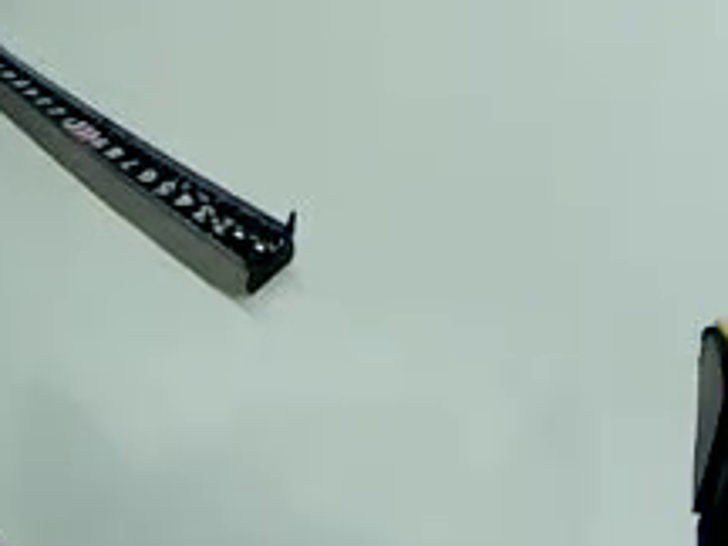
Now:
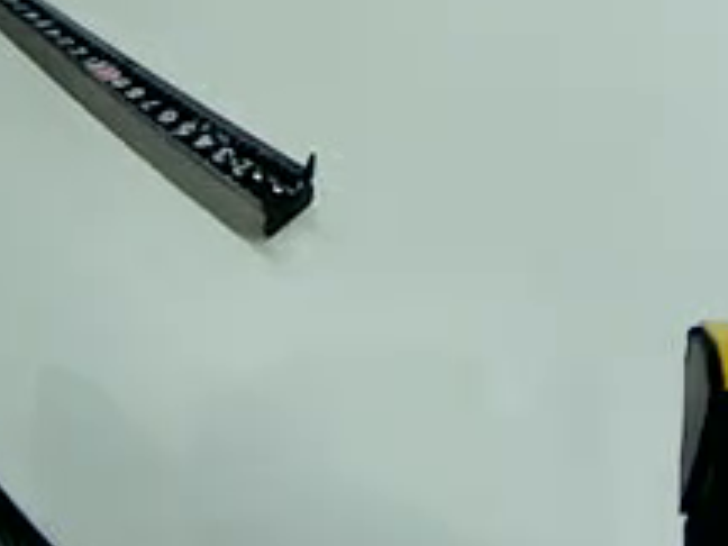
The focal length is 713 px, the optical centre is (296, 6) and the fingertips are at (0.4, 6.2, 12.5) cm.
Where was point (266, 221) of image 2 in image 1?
[248, 278]
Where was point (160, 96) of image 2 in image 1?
[139, 155]
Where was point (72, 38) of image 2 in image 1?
[50, 98]
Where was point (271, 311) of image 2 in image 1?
[255, 365]
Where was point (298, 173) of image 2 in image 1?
[279, 231]
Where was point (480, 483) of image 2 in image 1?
[469, 526]
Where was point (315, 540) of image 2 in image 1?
out of view
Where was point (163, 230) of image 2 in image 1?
[144, 287]
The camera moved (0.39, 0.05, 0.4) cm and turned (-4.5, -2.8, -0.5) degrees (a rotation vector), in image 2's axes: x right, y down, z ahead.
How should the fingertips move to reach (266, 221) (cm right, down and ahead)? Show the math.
Match in image 1: (248, 278)
Lens distortion: too large to triangulate
Depth ≈ 23.3 cm
Right of the camera ≈ -1.0 cm
Down from the camera ≈ 7.3 cm
From the fingertips = (right, down, depth) - fingertips = (-1.0, 7.3, 23.3) - (0.4, 6.2, 12.5) = (-1.4, 1.1, 10.8) cm
If I closed now, would that point be between the fingertips? no
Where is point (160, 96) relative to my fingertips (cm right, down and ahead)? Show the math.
Match in image 1: (139, 155)
Lens distortion: too large to triangulate
Depth ≈ 27.5 cm
Right of the camera ≈ -5.4 cm
Down from the camera ≈ 3.5 cm
From the fingertips = (right, down, depth) - fingertips = (-5.4, 3.5, 27.5) - (0.4, 6.2, 12.5) = (-5.8, -2.7, 15.0) cm
If I closed now, would that point be between the fingertips? no
